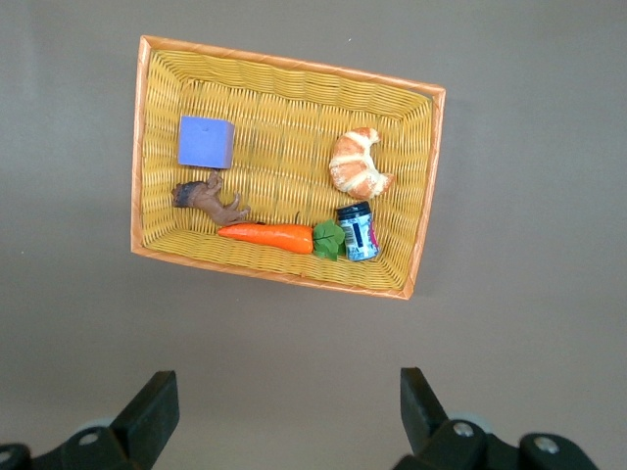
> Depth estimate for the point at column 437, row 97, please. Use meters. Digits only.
0.488
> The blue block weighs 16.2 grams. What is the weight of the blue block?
The blue block weighs 16.2 grams.
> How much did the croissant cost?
I can't tell what the croissant cost from a photo.
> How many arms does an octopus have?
An octopus has eight arms.
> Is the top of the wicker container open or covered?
It's open, with no lid over it.
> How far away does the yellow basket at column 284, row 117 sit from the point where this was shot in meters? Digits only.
0.551
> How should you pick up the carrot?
I should grip it gently around the middle of its orange body rather than pulling on the leaves.
